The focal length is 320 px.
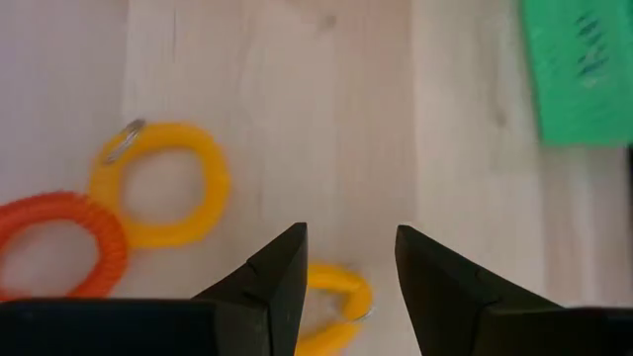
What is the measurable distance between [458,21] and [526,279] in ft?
0.434

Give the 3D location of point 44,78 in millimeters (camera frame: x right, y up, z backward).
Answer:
(-88, 33, -101)

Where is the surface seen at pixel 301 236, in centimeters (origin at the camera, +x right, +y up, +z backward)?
(-0.5, -1.6, -9.3)

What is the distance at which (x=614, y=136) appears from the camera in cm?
15.2

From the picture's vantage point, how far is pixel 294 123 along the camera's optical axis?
12.6 centimetres

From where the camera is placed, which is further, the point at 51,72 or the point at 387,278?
the point at 387,278

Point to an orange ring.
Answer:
[59, 242]

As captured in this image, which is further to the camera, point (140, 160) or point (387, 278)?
point (387, 278)

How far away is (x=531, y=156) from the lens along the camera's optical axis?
0.541ft

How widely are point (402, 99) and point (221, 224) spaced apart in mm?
93

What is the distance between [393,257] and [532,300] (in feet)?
0.244

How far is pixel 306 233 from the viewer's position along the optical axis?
0.098 meters

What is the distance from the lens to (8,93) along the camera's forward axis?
0.322 ft

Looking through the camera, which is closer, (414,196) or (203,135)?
(203,135)

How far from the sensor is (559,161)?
17.2cm

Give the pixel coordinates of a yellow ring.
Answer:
[331, 307]

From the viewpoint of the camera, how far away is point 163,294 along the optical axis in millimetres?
105

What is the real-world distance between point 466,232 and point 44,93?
0.170 meters

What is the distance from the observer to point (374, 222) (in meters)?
0.132
